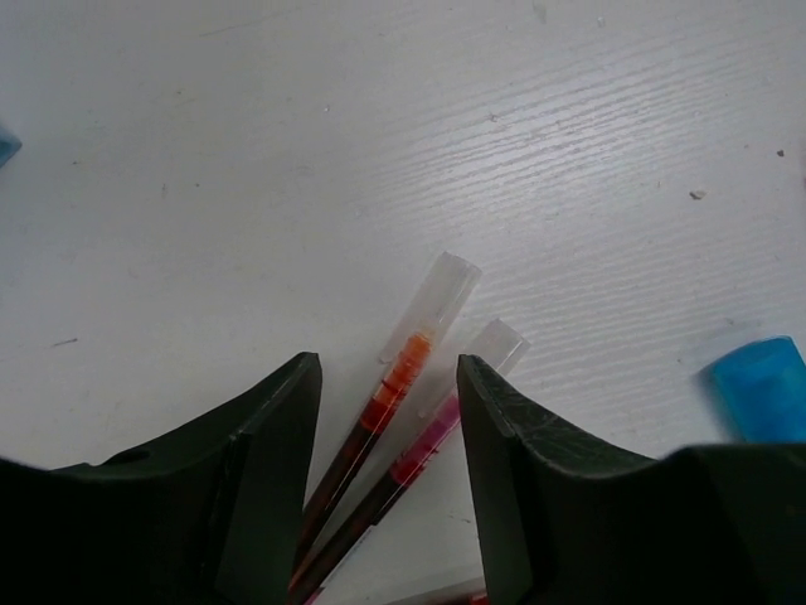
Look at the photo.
Compared with the fingertips, the pink pen located at (499, 345) sits off to the side by 38 mm right.
The z-distance from the camera to the pink pen located at (499, 345) is 171 mm.
